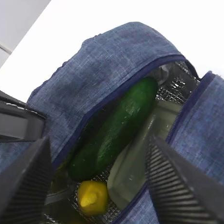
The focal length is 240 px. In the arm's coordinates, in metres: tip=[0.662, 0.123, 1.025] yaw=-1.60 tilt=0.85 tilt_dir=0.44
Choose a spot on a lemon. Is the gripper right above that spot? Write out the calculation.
Lemon: at (89, 196)
Spot straight below the gripper: (173, 169)
Offset right in the image ≈ -0.064 m
Offset up in the image ≈ -0.028 m
Image right, in the arm's axes = (cos(yaw), sin(yaw)) = (cos(-1.60), sin(-1.60)) = (-0.029, -1.000)
Image up, in the arm's axes = (-sin(yaw), cos(yaw)) = (1.000, -0.029)
Move = offset right * image right + offset up * image up = -0.064 * (-0.029, -1.000) + (-0.028) * (1.000, -0.029) = (-0.026, 0.065) m
Target = tip + move = (0.662, 0.123) + (-0.026, 0.065) = (0.636, 0.188) m
Distance to move = sqrt((-0.026)^2 + 0.065^2) = 0.070 m
Lined up (within 0.02 m)? 0.070 >= 0.02, so no
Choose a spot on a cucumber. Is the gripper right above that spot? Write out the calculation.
Cucumber: at (112, 130)
Spot straight below the gripper: (173, 169)
Offset right in the image ≈ -0.027 m
Offset up in the image ≈ 0.031 m
Image right, in the arm's axes = (cos(yaw), sin(yaw)) = (cos(-1.60), sin(-1.60)) = (-0.029, -1.000)
Image up, in the arm's axes = (-sin(yaw), cos(yaw)) = (1.000, -0.029)
Move = offset right * image right + offset up * image up = -0.027 * (-0.029, -1.000) + 0.031 * (1.000, -0.029) = (0.032, 0.026) m
Target = tip + move = (0.662, 0.123) + (0.032, 0.026) = (0.694, 0.149) m
Distance to move = sqrt(0.032^2 + 0.026^2) = 0.041 m
Lined up (within 0.02 m)? 0.041 >= 0.02, so no
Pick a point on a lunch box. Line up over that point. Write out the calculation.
Lunch box: at (136, 159)
Spot straight below the gripper: (173, 169)
Offset right in the image ≈ -0.012 m
Offset up in the image ≈ 0.006 m
Image right, in the arm's axes = (cos(yaw), sin(yaw)) = (cos(-1.60), sin(-1.60)) = (-0.029, -1.000)
Image up, in the arm's axes = (-sin(yaw), cos(yaw)) = (1.000, -0.029)
Move = offset right * image right + offset up * image up = -0.012 * (-0.029, -1.000) + 0.006 * (1.000, -0.029) = (0.006, 0.012) m
Target = tip + move = (0.662, 0.123) + (0.006, 0.012) = (0.668, 0.135) m
Distance to move = sqrt(0.006^2 + 0.012^2) = 0.013 m
Lined up to begin with (within 0.02 m)? 0.013 < 0.02, so yes
